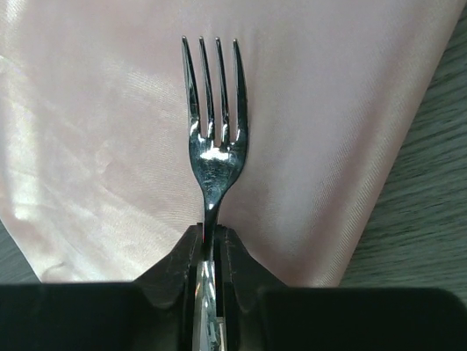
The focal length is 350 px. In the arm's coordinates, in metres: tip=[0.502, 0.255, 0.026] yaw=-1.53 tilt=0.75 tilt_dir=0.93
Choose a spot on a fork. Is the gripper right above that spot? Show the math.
Fork: at (214, 153)
Going straight down, the gripper lands at: (220, 233)
Offset right in the picture ≈ 0.004 m
Offset up in the picture ≈ 0.040 m
Picture right, in the arm's axes = (cos(yaw), sin(yaw)) = (cos(-1.53), sin(-1.53)) = (0.041, -0.999)
Picture up, in the arm's axes = (-sin(yaw), cos(yaw)) = (0.999, 0.041)
Move = offset right * picture right + offset up * picture up = 0.004 * (0.041, -0.999) + 0.040 * (0.999, 0.041) = (0.040, -0.002) m
Goal = tip + move = (0.502, 0.255) + (0.040, -0.002) = (0.542, 0.253) m
Length of the move = sqrt(0.040^2 + (-0.002)^2) = 0.040 m
Lined up (within 0.02 m)? 0.040 >= 0.02, so no
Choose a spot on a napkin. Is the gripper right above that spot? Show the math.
Napkin: at (95, 118)
Going straight down, the gripper lands at: (220, 233)
Offset right in the picture ≈ -0.073 m
Offset up in the picture ≈ 0.042 m
Picture right, in the arm's axes = (cos(yaw), sin(yaw)) = (cos(-1.53), sin(-1.53)) = (0.041, -0.999)
Picture up, in the arm's axes = (-sin(yaw), cos(yaw)) = (0.999, 0.041)
Move = offset right * picture right + offset up * picture up = -0.073 * (0.041, -0.999) + 0.042 * (0.999, 0.041) = (0.039, 0.075) m
Goal = tip + move = (0.502, 0.255) + (0.039, 0.075) = (0.541, 0.330) m
Length of the move = sqrt(0.039^2 + 0.075^2) = 0.085 m
Lined up (within 0.02 m)? 0.085 >= 0.02, so no
